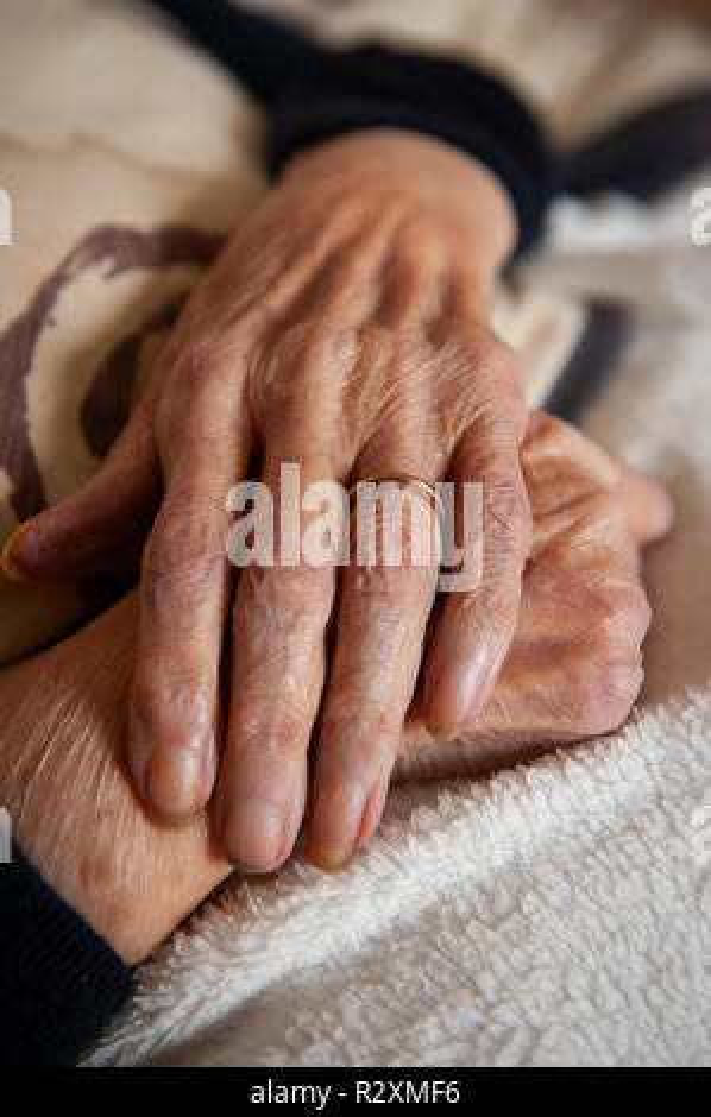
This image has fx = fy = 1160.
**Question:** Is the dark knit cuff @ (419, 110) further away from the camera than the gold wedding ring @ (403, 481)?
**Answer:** Yep

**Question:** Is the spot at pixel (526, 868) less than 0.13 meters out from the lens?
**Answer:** Nope

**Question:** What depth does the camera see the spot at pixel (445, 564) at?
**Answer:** 25.0 centimeters

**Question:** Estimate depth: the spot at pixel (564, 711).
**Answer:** 25.2 centimeters

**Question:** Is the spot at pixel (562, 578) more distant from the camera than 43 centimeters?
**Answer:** Nope

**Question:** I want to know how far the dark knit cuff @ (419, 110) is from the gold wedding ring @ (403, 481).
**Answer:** 19.0 centimeters

